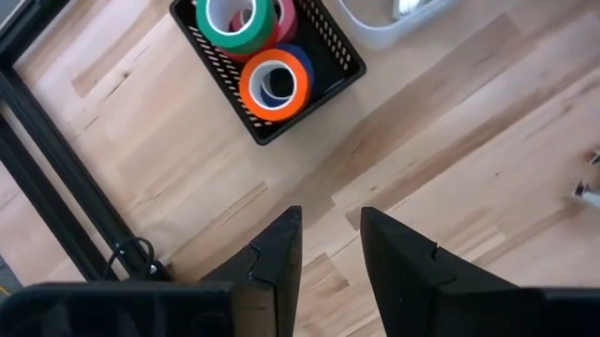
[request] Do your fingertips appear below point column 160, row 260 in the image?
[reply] No
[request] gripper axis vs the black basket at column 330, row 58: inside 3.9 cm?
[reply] No
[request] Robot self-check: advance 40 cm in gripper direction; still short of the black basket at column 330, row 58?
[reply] No
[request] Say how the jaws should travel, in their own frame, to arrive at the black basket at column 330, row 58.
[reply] Right by 1.7 cm; up by 5.8 cm; forward by 22.1 cm
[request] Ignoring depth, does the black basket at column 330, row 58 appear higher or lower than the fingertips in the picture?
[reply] Higher
